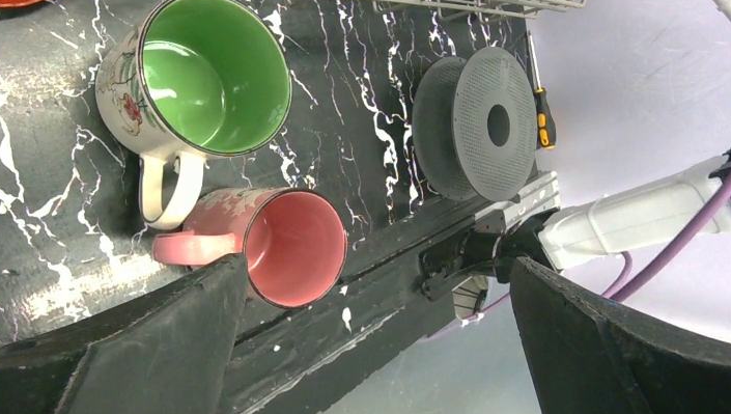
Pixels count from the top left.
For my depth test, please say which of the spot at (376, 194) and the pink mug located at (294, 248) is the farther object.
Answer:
The spot at (376, 194).
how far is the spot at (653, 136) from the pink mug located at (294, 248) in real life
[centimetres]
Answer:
59.5cm.
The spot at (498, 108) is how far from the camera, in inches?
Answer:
23.0in.
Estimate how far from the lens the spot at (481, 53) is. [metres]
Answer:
0.545m.
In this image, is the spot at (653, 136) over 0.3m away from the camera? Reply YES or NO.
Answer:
YES.
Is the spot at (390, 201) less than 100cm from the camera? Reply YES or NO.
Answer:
YES.
